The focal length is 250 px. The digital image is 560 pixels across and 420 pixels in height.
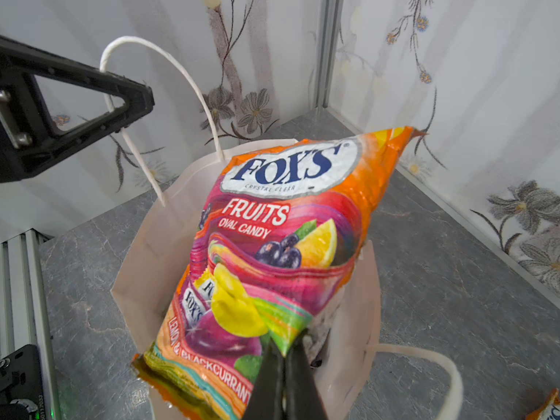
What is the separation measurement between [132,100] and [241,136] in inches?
19.69

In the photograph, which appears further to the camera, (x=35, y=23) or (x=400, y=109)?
(x=400, y=109)

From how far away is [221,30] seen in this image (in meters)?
0.46

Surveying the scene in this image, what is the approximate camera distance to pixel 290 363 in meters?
0.08

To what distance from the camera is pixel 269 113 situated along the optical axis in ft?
2.14

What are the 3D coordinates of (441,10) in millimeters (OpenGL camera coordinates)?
(261, 302, -389)

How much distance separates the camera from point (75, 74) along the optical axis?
0.14 meters

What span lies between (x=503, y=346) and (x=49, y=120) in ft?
1.93

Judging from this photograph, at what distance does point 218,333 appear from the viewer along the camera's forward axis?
10.9 cm

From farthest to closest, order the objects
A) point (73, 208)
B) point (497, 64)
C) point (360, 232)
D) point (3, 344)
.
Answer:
point (73, 208)
point (3, 344)
point (497, 64)
point (360, 232)

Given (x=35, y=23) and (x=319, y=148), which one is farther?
(x=35, y=23)

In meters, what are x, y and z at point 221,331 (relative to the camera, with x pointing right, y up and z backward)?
(-0.025, -0.049, -0.108)

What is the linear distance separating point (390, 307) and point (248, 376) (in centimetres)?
40.2

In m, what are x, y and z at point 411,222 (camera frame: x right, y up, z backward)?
(0.262, -0.024, -0.489)

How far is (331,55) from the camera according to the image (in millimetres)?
602

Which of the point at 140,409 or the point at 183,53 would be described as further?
the point at 183,53

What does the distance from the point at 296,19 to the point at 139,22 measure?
12.05 inches

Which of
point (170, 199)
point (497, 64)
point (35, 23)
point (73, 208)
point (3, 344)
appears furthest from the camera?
point (73, 208)

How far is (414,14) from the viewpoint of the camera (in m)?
0.42

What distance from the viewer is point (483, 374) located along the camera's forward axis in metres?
0.36

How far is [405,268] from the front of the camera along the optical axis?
44.3 centimetres

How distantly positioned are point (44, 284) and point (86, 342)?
0.492 feet

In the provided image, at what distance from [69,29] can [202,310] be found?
44.3 cm
